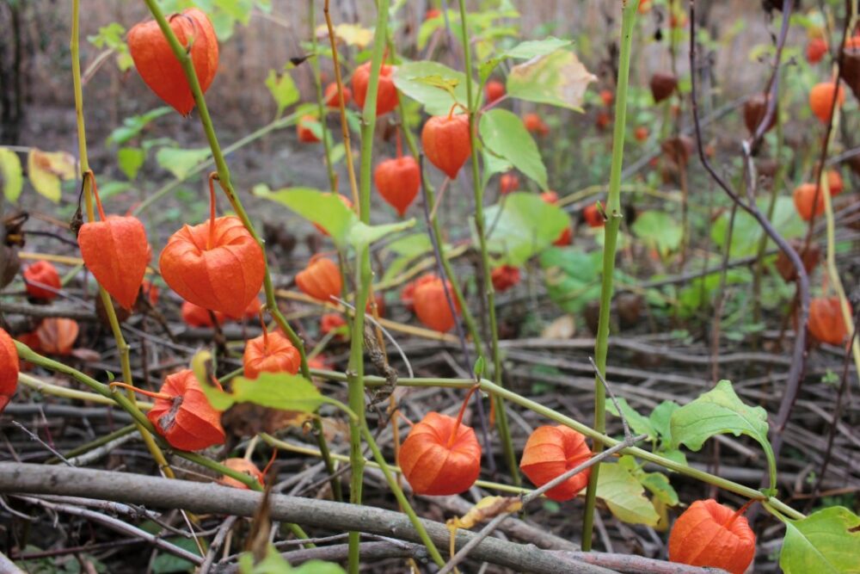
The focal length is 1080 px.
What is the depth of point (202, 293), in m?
0.535
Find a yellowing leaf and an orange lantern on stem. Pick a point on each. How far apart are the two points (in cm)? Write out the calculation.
Yellowing leaf: pixel (485, 511), depth ≈ 53.2 cm
Orange lantern on stem: pixel (214, 262), depth ≈ 52.9 cm
Difference in the image plane ≈ 18.1 cm
Depth difference = 53.2 − 52.9 = 0.3 cm
Distance = √(difference in the image plane² + depth difference²) = √(18.1² + 0.3²) = 18.1 cm
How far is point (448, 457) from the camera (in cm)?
58.1
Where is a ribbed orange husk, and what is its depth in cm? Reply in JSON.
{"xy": [167, 62], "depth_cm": 54.3}
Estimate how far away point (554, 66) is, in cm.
68.9
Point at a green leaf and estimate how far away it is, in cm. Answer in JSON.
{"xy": [268, 392], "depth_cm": 44.8}
